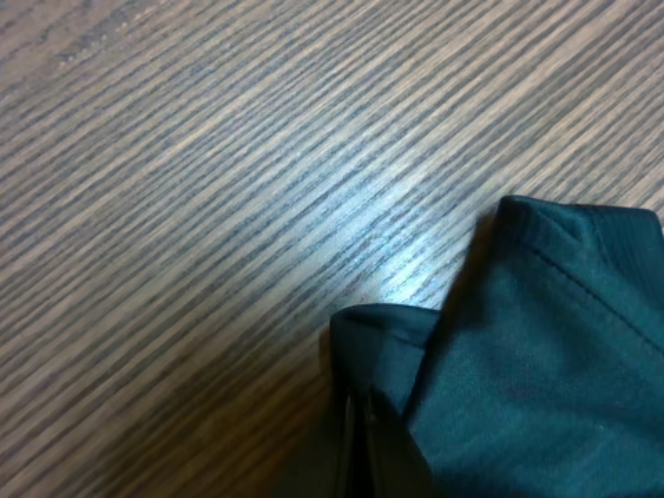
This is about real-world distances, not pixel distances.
The spot at (x=465, y=441) lies at a distance from the spot at (x=145, y=400) of about 7.3 cm.
The camera is separated from the spot at (x=614, y=421) by 10.4 cm.
The range from the camera to the spot at (x=145, y=400) is 10.2 cm.
